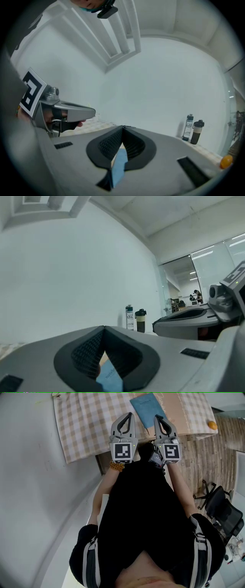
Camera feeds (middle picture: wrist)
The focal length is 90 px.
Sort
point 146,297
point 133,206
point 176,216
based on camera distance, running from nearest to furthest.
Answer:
point 146,297 < point 133,206 < point 176,216

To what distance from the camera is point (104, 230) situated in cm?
90.2

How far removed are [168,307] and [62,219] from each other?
8.894 ft

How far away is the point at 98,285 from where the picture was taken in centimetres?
73.2

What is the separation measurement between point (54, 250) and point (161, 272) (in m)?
2.58

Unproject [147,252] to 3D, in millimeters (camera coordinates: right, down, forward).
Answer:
(623, -974, 1961)

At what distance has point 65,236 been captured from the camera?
0.51 m

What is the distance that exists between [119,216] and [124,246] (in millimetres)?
1102

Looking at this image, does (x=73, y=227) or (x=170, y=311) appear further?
(x=170, y=311)

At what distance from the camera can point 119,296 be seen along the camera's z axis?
3.041 ft

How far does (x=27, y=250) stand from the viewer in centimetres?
30.5

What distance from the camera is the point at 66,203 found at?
0.50 metres

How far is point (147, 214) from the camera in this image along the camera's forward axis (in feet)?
6.30

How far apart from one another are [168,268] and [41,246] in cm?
390.7

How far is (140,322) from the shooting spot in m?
0.80

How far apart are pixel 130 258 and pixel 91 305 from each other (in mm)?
918

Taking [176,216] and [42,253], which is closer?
[42,253]

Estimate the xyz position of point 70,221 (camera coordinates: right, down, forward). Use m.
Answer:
(-0.463, -0.670, 0.548)

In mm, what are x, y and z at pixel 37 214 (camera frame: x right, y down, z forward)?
(-650, -619, 311)

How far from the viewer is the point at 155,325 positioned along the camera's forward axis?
0.539 feet

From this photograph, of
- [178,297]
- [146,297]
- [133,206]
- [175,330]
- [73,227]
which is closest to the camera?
[175,330]

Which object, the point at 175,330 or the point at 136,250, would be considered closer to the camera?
the point at 175,330

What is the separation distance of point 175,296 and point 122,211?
13.970 ft
